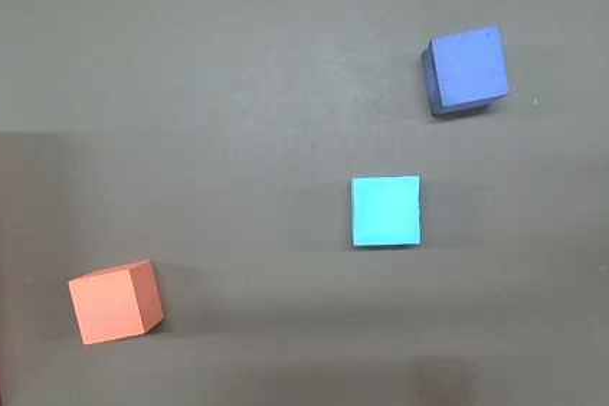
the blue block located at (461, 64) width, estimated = 2.8 inches.
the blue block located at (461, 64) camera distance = 18.8 inches.
